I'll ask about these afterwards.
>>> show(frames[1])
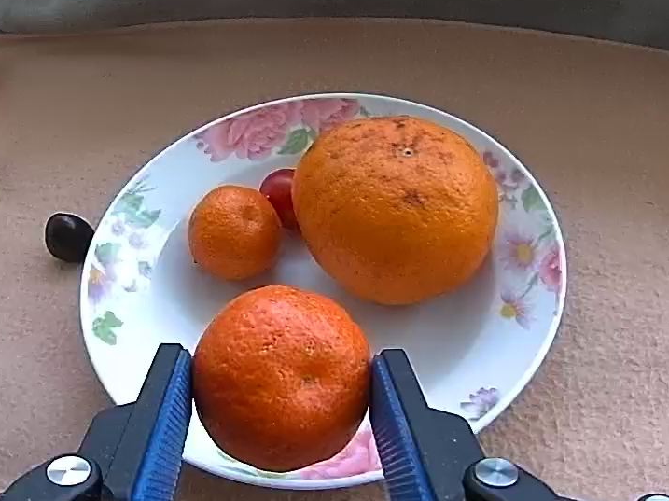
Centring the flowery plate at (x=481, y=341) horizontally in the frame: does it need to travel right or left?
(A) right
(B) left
B
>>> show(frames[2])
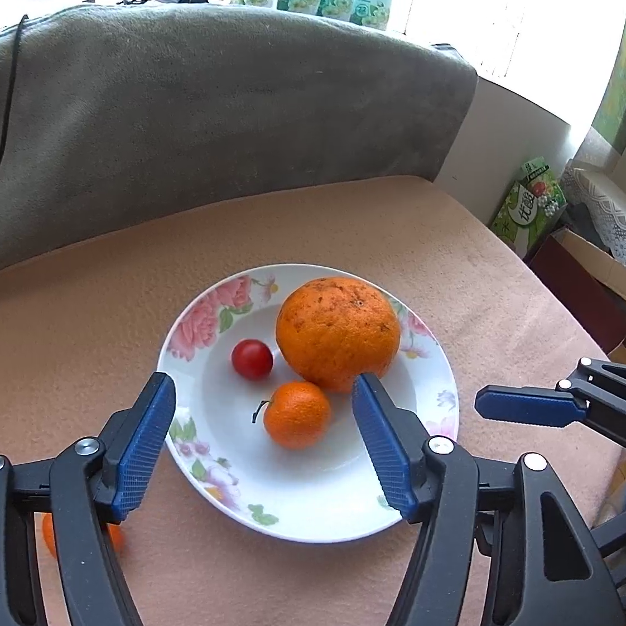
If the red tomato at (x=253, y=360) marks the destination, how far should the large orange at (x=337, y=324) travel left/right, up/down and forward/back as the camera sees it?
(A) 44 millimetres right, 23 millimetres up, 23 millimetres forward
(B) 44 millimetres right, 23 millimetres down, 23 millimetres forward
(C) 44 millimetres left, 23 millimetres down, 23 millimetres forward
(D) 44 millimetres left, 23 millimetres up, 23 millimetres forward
C
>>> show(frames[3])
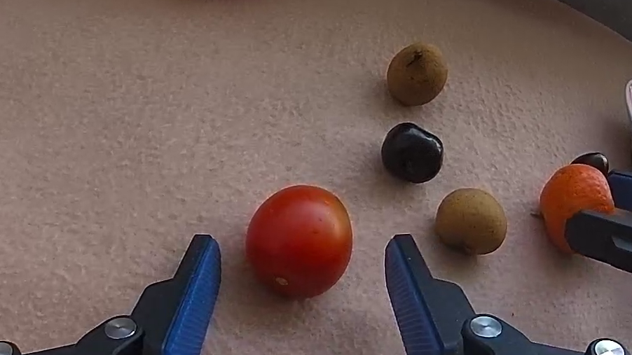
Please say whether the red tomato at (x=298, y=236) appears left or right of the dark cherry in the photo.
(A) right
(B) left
B
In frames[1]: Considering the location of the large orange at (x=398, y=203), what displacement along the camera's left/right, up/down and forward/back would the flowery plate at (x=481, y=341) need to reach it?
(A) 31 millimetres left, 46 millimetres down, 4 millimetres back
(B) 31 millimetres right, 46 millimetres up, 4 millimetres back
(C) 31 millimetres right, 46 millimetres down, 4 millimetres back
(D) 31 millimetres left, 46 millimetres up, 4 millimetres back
D
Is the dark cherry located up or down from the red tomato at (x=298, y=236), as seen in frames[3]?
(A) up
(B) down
A
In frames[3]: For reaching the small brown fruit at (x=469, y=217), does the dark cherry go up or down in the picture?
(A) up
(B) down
B
